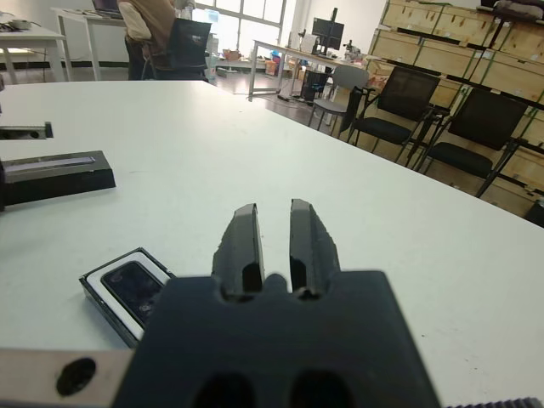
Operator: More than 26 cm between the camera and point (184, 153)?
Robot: Yes
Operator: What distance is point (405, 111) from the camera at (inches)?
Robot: 88.9 in
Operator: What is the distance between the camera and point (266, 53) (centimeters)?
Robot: 455.2 cm
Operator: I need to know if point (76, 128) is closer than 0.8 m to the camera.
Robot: Yes
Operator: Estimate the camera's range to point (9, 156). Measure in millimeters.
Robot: 312 mm
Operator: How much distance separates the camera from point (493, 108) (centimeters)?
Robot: 194.8 cm
